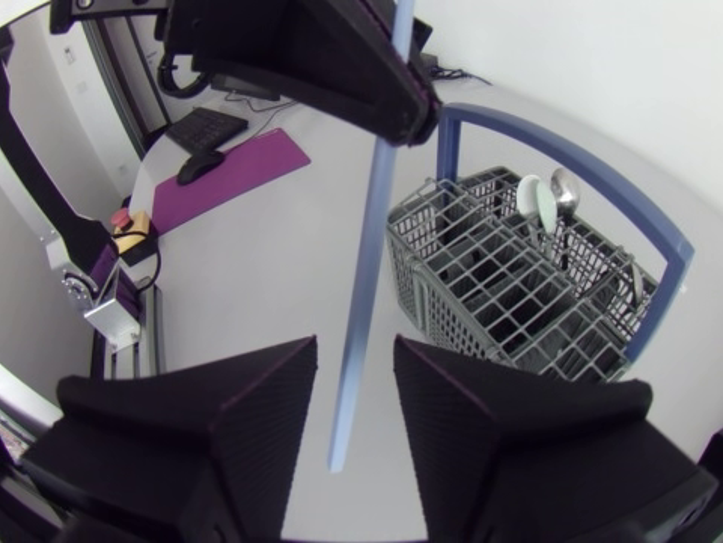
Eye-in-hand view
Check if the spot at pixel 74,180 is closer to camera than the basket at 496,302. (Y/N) N.
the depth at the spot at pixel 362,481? 257 mm.
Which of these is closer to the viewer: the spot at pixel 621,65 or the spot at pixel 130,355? The spot at pixel 130,355.
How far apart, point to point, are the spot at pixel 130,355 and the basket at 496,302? 397 mm.
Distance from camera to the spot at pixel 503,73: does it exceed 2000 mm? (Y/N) N.
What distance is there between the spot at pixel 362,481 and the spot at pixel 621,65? 783 mm.
